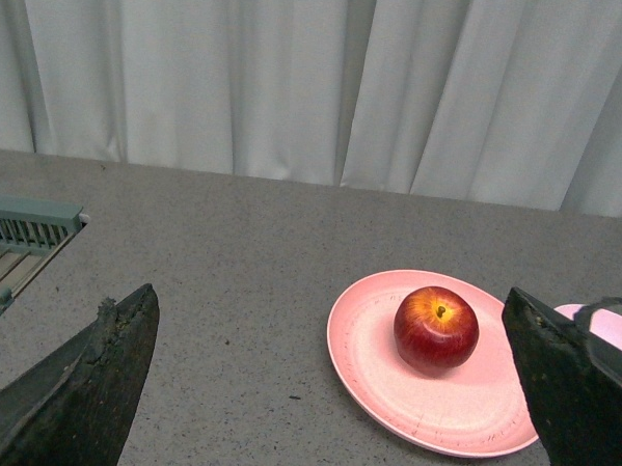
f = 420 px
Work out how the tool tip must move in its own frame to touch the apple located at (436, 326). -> 12.8 centimeters to the right / 21.0 centimeters down / 20.9 centimeters forward
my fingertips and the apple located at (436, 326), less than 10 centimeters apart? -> no
